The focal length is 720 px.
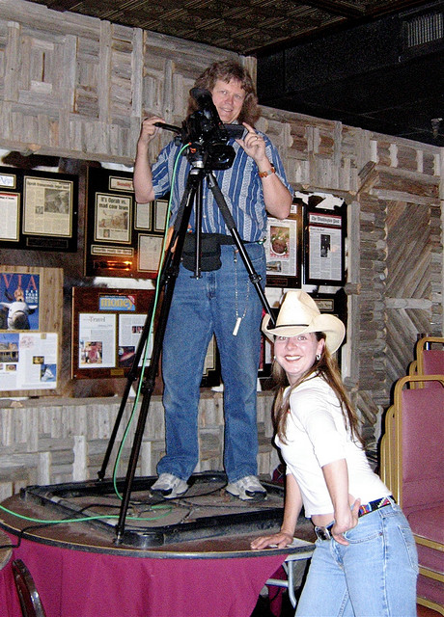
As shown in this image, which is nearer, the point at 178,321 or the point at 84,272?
the point at 178,321

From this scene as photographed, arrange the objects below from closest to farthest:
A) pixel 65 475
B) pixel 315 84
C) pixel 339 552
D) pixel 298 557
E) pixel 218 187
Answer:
pixel 339 552 → pixel 298 557 → pixel 218 187 → pixel 65 475 → pixel 315 84

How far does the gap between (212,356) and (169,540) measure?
1.78 m

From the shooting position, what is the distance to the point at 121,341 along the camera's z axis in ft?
12.1

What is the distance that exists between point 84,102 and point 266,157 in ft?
4.32

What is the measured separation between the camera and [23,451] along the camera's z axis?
11.0 ft

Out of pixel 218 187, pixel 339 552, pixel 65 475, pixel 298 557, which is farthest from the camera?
pixel 65 475

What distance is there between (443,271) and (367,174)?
40.2 inches

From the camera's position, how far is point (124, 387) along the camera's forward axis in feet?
12.0

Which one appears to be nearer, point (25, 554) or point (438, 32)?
point (25, 554)

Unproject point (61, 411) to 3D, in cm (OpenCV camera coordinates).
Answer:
(-78, 50, 346)

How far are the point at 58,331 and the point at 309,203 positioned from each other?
181cm

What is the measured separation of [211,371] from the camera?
397 centimetres

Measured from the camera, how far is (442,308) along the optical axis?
5211 mm

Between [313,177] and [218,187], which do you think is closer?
[218,187]

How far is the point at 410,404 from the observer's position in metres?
2.86

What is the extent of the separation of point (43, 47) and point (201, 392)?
194 centimetres

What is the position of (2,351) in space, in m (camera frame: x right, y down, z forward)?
(-1.02, 0.20, 3.33)

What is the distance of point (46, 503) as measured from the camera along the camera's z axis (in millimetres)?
2754

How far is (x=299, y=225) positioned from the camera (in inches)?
172

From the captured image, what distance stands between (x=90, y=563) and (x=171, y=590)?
10.5 inches

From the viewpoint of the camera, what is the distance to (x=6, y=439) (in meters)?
3.31

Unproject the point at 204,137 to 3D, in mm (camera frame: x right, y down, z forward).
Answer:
(-64, -614, 2564)
